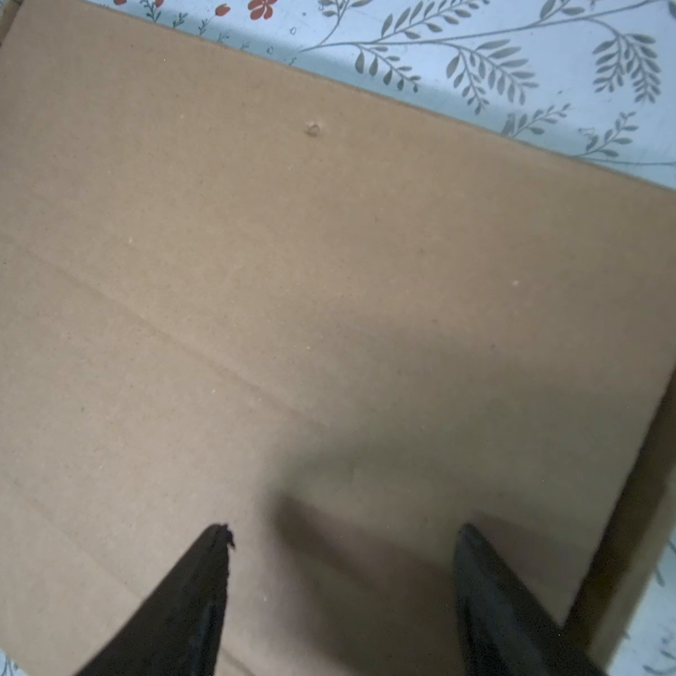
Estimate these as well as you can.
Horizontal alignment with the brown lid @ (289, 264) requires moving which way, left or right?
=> Left.
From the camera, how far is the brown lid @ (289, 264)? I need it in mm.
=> Roughly 119 mm.
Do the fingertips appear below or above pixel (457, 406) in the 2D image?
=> Below.
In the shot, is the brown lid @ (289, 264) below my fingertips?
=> No.
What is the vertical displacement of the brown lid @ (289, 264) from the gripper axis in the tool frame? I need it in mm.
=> Up by 51 mm.
